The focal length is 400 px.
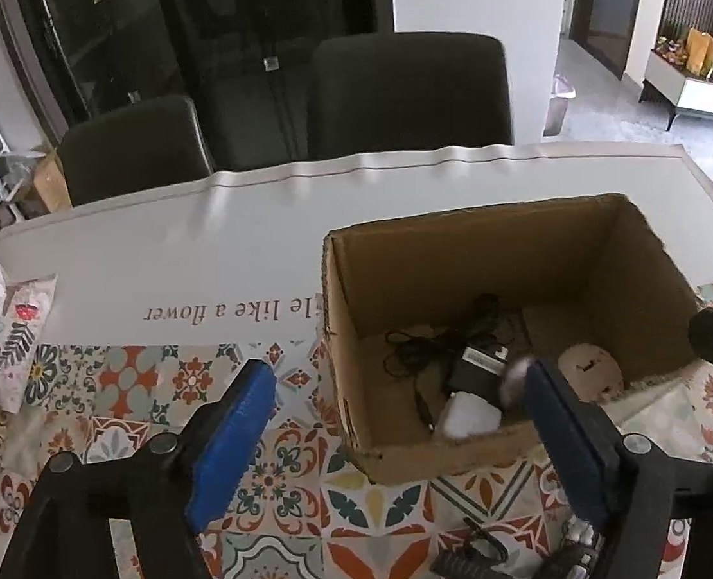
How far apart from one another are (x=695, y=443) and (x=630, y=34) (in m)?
2.86

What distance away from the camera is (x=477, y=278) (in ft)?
1.03

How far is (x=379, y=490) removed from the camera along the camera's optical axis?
30.1 centimetres

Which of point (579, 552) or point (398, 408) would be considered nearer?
point (579, 552)

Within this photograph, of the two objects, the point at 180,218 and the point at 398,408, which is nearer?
the point at 398,408

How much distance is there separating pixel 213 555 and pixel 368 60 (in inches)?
29.43

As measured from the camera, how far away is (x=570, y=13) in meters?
2.47

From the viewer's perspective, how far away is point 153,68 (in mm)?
1282

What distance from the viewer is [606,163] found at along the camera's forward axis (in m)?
0.50

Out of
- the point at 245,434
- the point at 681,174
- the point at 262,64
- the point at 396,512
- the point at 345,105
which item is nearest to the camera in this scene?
the point at 245,434

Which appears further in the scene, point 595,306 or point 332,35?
point 332,35

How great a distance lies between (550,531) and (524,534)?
23 mm

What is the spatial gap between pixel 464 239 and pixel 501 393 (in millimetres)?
130

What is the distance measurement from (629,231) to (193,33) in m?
1.52

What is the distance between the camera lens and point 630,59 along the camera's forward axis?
6.159 ft

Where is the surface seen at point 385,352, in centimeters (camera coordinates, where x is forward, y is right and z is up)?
(35.8, 2.6, -5.7)

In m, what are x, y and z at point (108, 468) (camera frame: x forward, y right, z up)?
(0.073, -0.060, -0.043)

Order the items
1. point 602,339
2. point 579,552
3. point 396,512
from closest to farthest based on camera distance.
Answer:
point 579,552 → point 396,512 → point 602,339

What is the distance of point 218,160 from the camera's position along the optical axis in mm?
1640

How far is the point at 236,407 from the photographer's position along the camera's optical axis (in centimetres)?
9.9

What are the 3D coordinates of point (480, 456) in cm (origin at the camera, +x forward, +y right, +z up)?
(22.9, 7.7, -10.8)

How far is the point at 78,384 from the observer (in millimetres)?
396

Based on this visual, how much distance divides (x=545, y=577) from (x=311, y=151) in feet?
2.47
